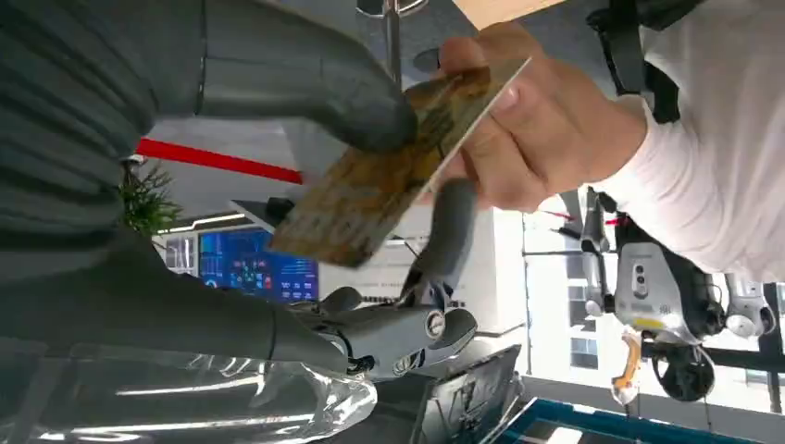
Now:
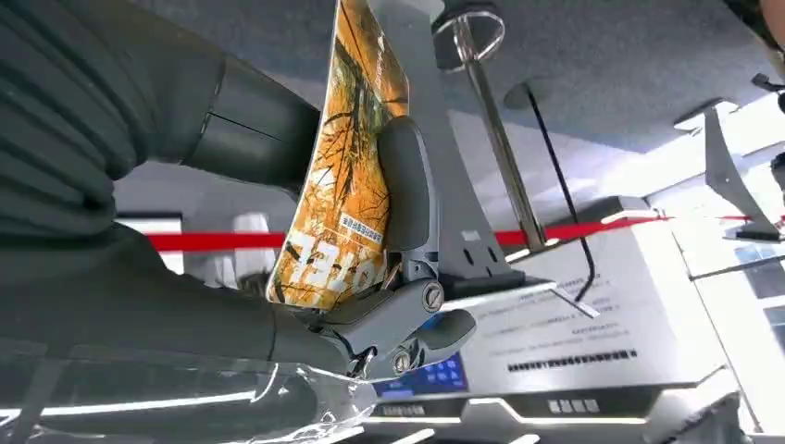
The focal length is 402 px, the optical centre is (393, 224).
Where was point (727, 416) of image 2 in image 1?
[507, 361]
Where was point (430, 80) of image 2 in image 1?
[346, 24]
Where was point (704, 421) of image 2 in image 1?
[490, 362]
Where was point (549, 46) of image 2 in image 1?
[465, 24]
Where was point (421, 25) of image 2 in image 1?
out of view
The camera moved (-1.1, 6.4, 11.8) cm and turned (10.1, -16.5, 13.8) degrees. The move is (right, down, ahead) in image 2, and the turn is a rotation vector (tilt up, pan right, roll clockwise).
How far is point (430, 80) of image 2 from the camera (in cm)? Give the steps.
In image 1: (346, 24)
Lens distortion: small
With the camera's turn undone = (346, 24) rotated by (-10.1, 16.5, -13.8) degrees = (426, 109)
Parallax in y = 109 - 80 = 29 px
Pixels from centre = 109 - 224 = -115 px
Depth = (focal length × move down - pixels from centre × move ahead) / parallax = (402 × 6.4 - (-115) × 11.8) / 29 = (2572.8 - (-1357)) / 29 = 3929.8 / 29 = 135.5 cm
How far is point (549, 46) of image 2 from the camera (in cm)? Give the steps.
In image 1: (465, 24)
Lens distortion: small
With the camera's turn undone = (465, 24) rotated by (-10.1, 16.5, -13.8) degrees = (539, 69)
Parallax in y = 69 - 46 = 23 px
Pixels from centre = 69 - 224 = -155 px
Depth = (focal length × move down - pixels from centre × move ahead) / parallax = (402 × 6.4 - (-155) × 11.8) / 23 = (2572.8 - (-1829)) / 23 = 4401.8 / 23 = 191.4 cm
